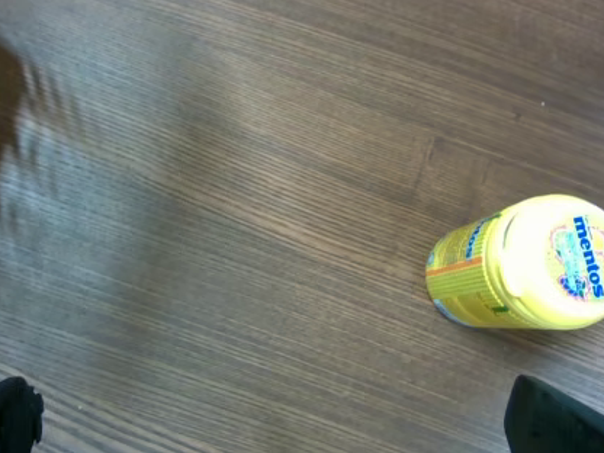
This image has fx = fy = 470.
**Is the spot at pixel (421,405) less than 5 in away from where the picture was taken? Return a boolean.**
false

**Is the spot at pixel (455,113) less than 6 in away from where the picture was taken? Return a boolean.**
false

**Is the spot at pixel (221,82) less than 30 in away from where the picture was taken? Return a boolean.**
true

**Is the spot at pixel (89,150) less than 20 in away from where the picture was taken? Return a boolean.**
true

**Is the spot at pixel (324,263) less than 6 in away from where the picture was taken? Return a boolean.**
false

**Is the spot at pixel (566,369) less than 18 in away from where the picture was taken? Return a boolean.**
true

